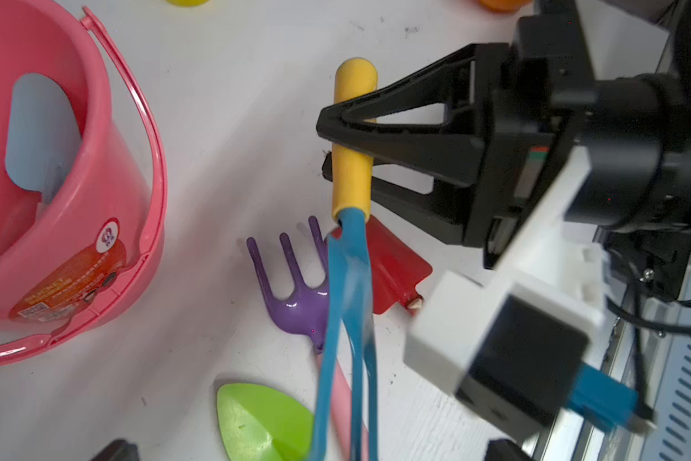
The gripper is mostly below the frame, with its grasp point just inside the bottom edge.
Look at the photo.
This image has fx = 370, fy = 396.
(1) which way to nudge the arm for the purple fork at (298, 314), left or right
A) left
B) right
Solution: A
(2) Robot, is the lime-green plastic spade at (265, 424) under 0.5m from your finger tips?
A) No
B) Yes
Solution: B
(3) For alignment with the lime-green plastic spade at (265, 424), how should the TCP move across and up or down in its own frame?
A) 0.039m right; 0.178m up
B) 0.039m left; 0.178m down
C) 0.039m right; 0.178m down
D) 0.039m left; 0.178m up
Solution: B
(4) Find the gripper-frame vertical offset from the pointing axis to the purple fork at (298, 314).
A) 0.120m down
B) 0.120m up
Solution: A
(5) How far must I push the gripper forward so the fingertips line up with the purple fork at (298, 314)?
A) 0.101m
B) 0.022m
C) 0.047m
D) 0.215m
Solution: D
